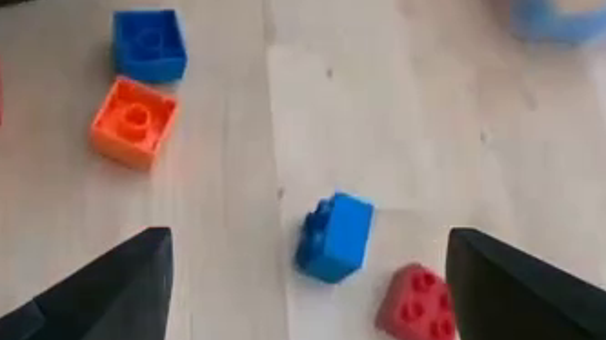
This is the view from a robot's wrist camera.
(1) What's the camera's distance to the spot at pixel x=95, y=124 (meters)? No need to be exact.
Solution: 0.26 m
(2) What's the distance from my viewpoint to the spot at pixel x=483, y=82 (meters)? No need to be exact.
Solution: 0.38 m
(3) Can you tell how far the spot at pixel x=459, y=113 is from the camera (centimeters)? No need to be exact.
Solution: 37 cm
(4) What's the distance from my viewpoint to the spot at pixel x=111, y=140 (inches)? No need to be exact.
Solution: 10 in
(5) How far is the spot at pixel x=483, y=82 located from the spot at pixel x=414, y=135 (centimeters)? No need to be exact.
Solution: 7 cm
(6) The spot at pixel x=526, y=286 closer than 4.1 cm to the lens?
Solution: nope
